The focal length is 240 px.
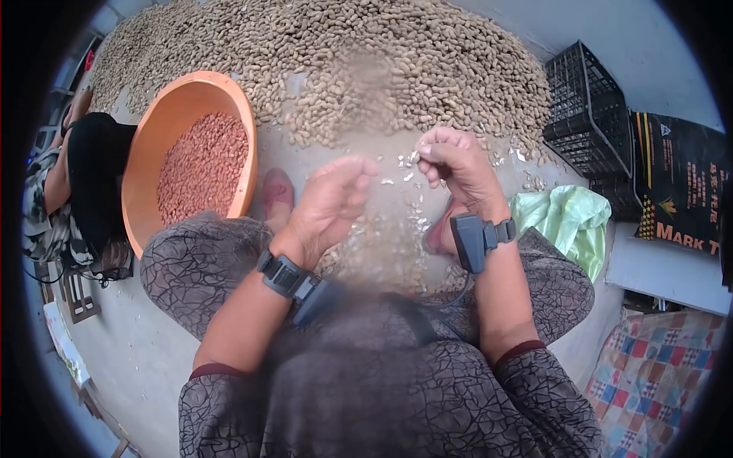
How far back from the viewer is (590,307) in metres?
0.276

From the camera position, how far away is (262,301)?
0.201 meters

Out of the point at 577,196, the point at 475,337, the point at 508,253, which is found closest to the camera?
the point at 508,253

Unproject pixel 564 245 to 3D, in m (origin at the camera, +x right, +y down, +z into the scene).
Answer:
(0.413, 0.030, 0.413)

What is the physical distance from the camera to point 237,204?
0.384 metres

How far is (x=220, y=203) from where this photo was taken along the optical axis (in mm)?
504

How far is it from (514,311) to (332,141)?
1.853 feet

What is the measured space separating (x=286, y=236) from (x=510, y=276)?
27.0cm

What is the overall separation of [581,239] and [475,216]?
579 millimetres

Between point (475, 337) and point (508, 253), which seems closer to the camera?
point (508, 253)

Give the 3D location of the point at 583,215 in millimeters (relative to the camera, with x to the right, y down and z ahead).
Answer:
(519, -44, 435)

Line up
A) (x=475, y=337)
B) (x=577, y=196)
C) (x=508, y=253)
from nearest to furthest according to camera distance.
1. (x=508, y=253)
2. (x=475, y=337)
3. (x=577, y=196)

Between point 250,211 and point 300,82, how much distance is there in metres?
0.403

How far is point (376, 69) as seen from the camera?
0.533 m

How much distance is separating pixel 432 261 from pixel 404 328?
375mm

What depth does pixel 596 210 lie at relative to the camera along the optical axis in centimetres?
42.7

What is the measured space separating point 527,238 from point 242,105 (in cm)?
69.4

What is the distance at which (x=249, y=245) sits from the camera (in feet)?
1.033

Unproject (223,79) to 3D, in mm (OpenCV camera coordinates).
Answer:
(-358, -347, 356)

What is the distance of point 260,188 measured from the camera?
21.82 inches

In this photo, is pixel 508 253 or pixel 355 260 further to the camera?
pixel 355 260

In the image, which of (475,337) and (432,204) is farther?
(432,204)

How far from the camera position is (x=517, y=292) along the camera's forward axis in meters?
0.265
